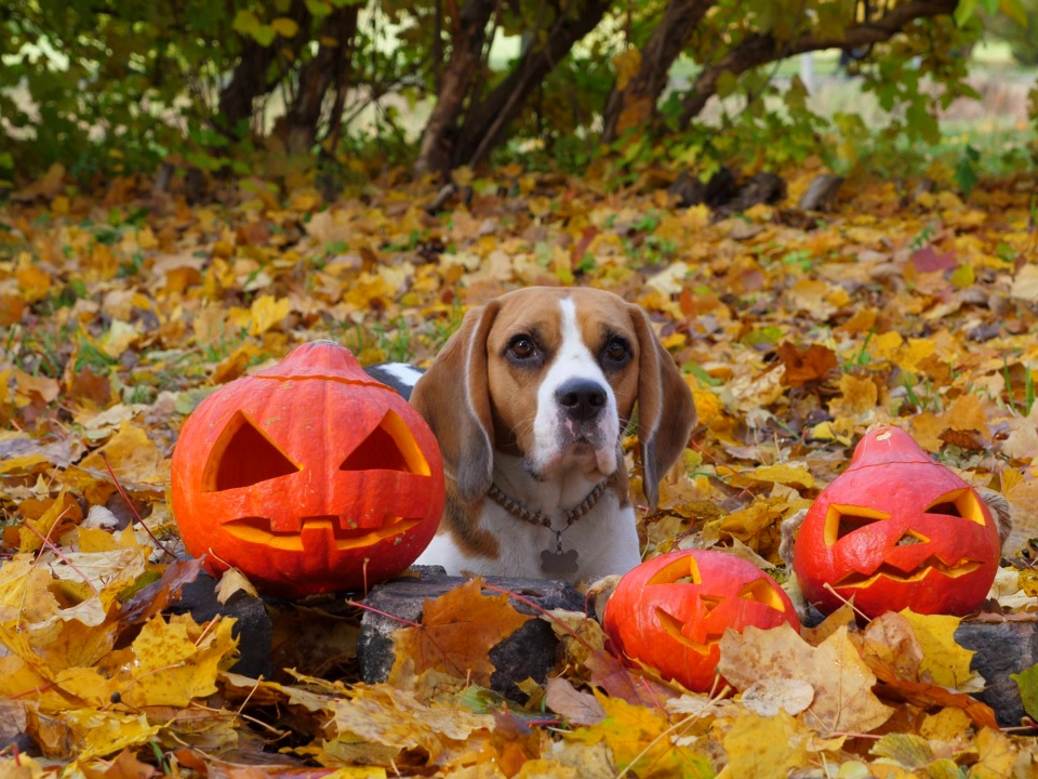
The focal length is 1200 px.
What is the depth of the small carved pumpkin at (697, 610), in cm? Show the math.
Edges: (626, 658), (758, 567)
Actual size ≈ 26.2 cm
Size in the image = √((758 - 626)² + (658 - 567)²) = 160 px
Distance from the camera = focal length · actual size / size in the image = 1200 · 26.2 / 160 = 196.5 cm
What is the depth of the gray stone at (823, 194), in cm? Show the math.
Edges: (830, 173), (811, 211)
Actual size ≈ 27.4 cm
Size in the image = √((830 - 811)² + (211 - 173)²) = 42 px
Distance from the camera = focal length · actual size / size in the image = 1200 · 27.4 / 42 = 782.9 cm
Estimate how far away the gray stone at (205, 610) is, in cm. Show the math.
Edges: (183, 584), (272, 676)
Actual size ≈ 21.3 cm
Size in the image = √((272 - 183)² + (676 - 584)²) = 128 px
Distance from the camera = focal length · actual size / size in the image = 1200 · 21.3 / 128 = 199.7 cm
